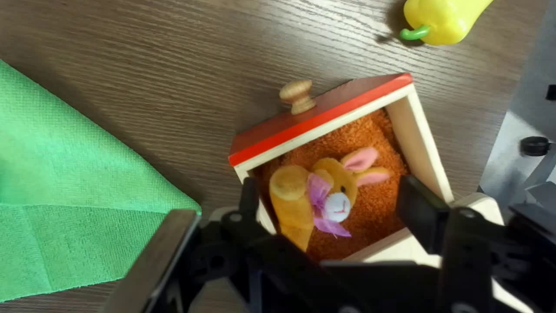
the pulled-out drawer at (322, 117) camera range: 7.4 inches.
the spot at (212, 42) camera range: 10.3 inches.
the spot at (11, 81) camera range: 9.1 inches.
the spot at (282, 120) camera range: 9.3 inches.
the spot at (249, 41) camera range: 10.4 inches.
the spot at (61, 20) camera range: 9.6 inches.
depth to the spot at (36, 42): 9.7 inches.
